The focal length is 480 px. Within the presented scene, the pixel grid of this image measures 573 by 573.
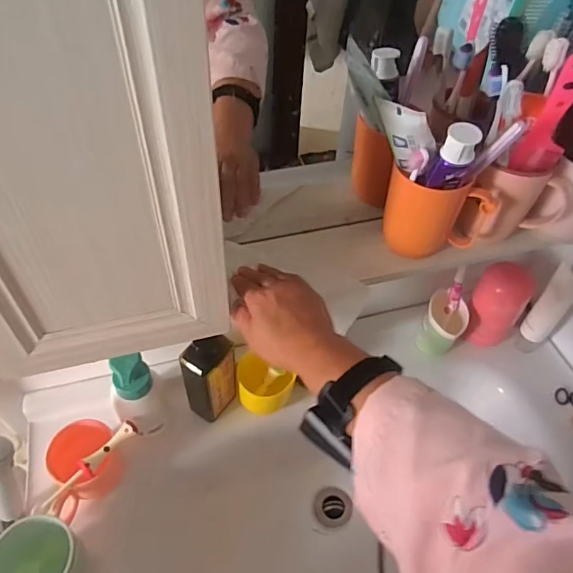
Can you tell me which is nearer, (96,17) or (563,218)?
(96,17)

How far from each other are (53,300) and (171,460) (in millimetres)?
363

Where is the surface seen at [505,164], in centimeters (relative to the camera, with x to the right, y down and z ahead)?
(22.9, -12.8, 50.2)

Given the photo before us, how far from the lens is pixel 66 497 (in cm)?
57.9

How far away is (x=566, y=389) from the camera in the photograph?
29.64 inches

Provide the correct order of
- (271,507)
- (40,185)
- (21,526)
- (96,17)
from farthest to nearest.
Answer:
(271,507)
(21,526)
(40,185)
(96,17)

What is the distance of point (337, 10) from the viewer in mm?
1010

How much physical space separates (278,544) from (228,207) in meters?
0.52

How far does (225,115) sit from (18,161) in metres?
0.38

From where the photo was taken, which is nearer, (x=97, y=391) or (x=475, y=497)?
(x=475, y=497)

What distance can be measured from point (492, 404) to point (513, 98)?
0.47m

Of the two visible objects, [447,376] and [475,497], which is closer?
[475,497]

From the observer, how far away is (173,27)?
27.4 cm

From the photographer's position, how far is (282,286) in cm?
46.9

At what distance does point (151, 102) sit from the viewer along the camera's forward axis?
304 mm

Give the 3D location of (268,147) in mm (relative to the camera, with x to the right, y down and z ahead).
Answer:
(-88, -680, 2359)

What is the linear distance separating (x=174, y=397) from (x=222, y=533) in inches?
8.92

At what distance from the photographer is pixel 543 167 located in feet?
1.67

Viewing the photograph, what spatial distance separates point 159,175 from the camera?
0.34 metres

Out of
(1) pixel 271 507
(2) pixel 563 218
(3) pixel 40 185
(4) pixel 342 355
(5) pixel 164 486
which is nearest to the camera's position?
(3) pixel 40 185

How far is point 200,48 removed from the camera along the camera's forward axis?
0.29m

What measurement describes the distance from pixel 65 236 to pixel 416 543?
33.0 cm

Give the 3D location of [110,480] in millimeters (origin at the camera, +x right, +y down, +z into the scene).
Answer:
(-230, 253, 628)
